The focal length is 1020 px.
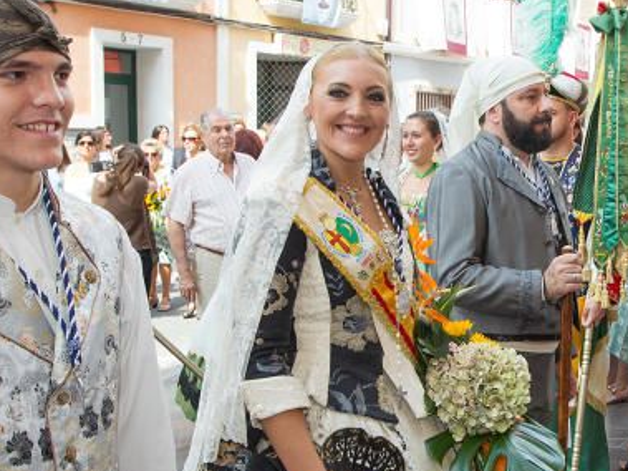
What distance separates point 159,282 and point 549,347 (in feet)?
26.7

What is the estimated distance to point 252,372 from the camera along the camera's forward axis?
7.50 feet

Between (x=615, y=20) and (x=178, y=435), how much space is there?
10.7 ft

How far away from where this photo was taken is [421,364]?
8.16 ft

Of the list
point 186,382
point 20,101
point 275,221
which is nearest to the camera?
point 20,101

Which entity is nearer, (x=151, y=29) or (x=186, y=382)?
(x=186, y=382)

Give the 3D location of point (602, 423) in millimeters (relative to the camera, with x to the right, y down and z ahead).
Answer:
(1442, 946, 4946)

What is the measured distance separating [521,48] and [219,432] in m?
3.39

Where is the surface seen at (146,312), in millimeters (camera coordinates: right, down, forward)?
(-303, 145, 1971)

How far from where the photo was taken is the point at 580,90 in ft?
16.4

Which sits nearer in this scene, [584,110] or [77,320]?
[77,320]

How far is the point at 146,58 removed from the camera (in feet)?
51.8

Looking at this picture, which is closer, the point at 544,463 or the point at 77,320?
the point at 77,320

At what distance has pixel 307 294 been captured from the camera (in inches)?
93.7

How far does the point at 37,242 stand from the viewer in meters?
1.79

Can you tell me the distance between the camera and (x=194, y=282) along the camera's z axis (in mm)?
8679

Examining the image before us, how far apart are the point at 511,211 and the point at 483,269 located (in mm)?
312

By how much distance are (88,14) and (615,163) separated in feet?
37.5

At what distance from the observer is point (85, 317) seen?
181cm

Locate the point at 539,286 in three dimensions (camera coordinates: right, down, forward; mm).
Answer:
(771, 172, 3437)

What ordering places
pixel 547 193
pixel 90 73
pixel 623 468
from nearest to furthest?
pixel 547 193 < pixel 623 468 < pixel 90 73

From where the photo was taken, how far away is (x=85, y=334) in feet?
5.90

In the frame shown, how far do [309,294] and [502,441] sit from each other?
22.6 inches
